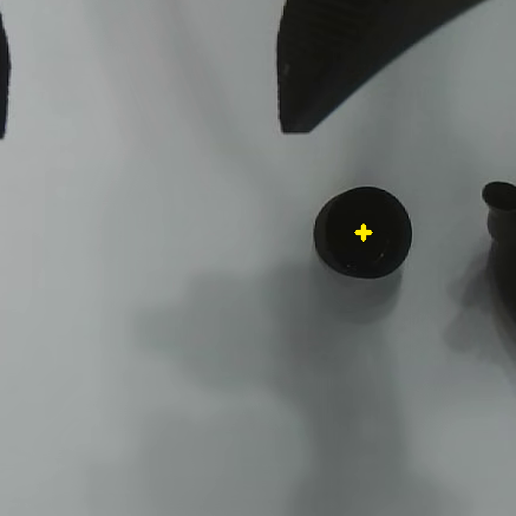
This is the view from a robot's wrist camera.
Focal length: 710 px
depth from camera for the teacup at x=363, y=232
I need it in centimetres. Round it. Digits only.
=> 33
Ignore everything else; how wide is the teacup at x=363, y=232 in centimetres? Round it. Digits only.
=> 4
